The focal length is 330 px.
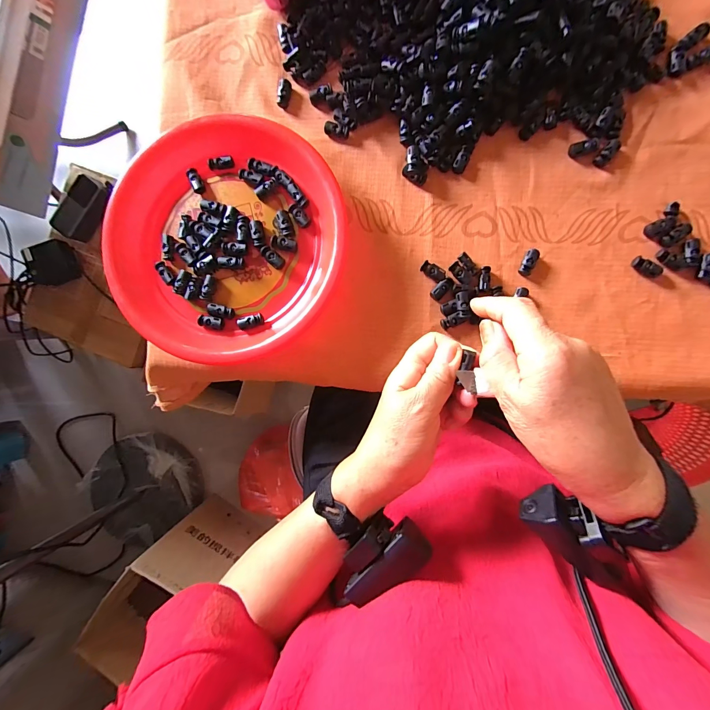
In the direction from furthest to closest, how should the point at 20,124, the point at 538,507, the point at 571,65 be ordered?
1. the point at 20,124
2. the point at 571,65
3. the point at 538,507

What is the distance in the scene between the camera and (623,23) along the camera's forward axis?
32.8cm

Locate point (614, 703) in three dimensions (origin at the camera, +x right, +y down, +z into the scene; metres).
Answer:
(0.131, 0.176, 0.168)

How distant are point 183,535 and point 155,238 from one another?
2.155ft

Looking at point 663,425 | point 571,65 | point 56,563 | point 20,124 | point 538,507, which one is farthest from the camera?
point 56,563

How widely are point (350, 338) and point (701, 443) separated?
672 millimetres

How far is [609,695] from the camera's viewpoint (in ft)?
0.56

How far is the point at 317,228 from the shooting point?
0.36 metres

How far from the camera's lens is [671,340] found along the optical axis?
349 mm

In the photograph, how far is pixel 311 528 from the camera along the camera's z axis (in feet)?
0.86

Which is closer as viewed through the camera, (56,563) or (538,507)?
(538,507)

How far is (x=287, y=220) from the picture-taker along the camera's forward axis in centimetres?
36.2

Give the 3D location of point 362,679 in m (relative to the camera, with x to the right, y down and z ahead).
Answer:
(0.004, 0.182, 0.187)

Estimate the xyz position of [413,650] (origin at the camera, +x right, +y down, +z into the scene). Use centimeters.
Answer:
(3.4, 17.2, 19.4)

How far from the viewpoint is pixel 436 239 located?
370 millimetres

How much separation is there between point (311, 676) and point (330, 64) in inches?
21.92

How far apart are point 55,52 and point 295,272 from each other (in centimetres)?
57.2

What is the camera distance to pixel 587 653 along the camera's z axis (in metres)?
0.19

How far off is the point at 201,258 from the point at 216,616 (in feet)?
1.06

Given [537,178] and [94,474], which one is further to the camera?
[94,474]

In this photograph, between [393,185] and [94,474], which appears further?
[94,474]

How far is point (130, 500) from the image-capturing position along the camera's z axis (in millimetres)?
890

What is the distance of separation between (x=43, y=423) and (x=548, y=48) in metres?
1.41
